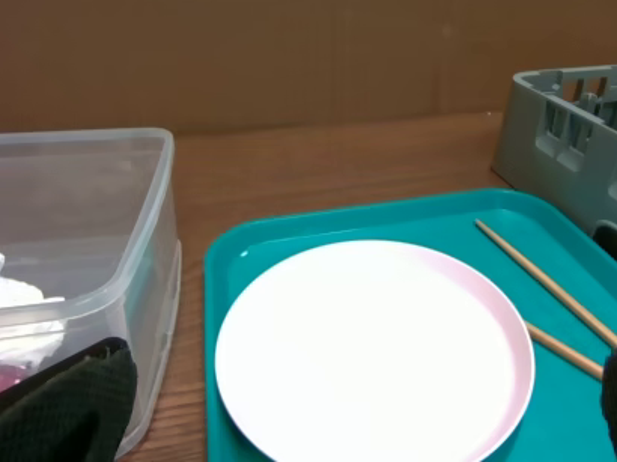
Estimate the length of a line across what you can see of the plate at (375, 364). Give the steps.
Physical size ~ 18.5 cm
Opposite edges: (215, 352), (531, 349)
Size in the image = sqrt((531 - 215)**2 + (352 - 349)**2) = 316 px
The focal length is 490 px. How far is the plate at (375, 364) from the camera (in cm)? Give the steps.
Distance from the camera = focal length * physical size / size in the image = 490 * 18.5 / 316 = 28.7 cm
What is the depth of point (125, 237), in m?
0.38
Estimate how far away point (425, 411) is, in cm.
26.9
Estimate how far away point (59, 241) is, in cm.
37.0
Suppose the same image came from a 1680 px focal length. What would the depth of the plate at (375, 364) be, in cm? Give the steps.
Distance from the camera = focal length * physical size / size in the image = 1680 * 18.5 / 316 = 98.4 cm
